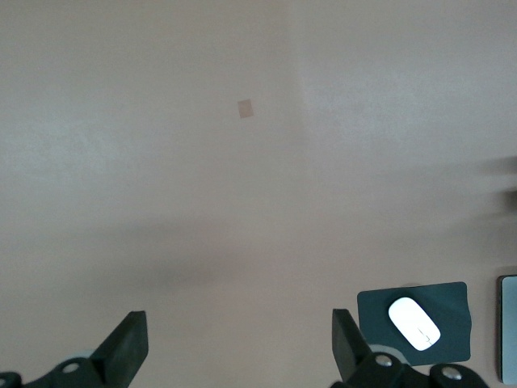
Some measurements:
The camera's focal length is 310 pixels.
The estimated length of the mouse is 10.7 cm.
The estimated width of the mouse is 5.6 cm.
